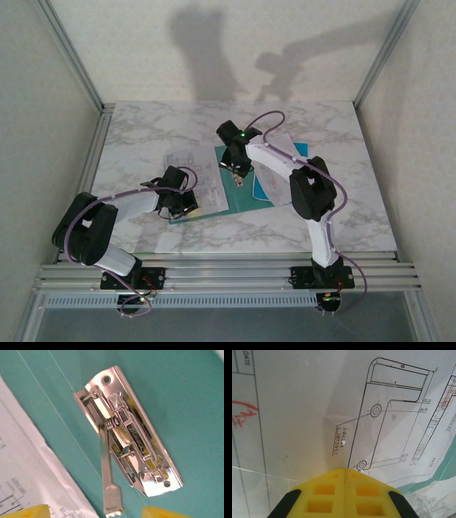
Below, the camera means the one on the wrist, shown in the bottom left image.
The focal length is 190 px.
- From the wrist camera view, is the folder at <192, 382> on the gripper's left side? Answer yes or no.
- No
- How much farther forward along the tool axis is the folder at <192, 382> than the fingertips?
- Roughly 0.054 meters
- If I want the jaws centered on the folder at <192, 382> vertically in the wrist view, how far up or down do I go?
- Up: 0.056 meters
